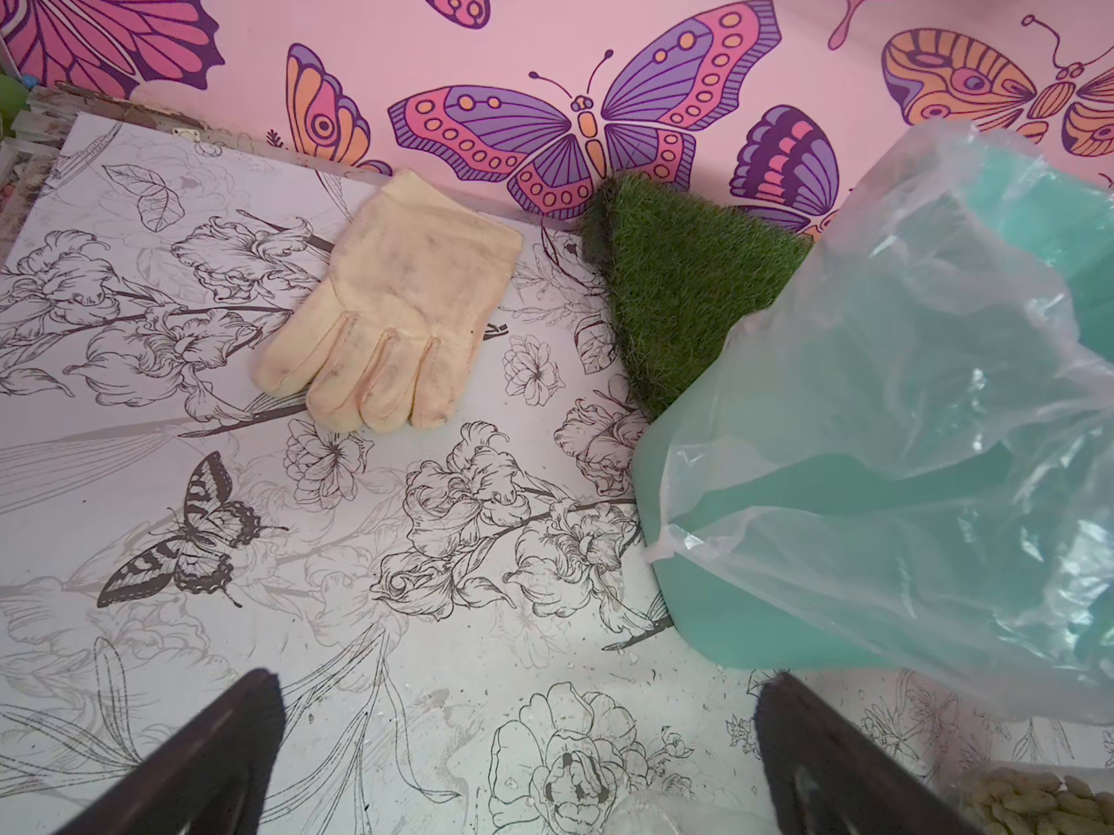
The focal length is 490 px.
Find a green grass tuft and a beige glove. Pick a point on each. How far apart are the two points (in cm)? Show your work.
Green grass tuft: pixel (692, 263), depth ≈ 49.2 cm
Beige glove: pixel (384, 332), depth ≈ 37.2 cm
Difference across the image ≈ 29.1 cm
Depth difference = 49.2 - 37.2 = 12.0 cm
Distance = √(difference across the image² + depth difference²) = √(29.1² + 12.0²) = 31.5 cm
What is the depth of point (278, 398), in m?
0.33
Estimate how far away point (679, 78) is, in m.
0.43
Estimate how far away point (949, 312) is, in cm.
14.1
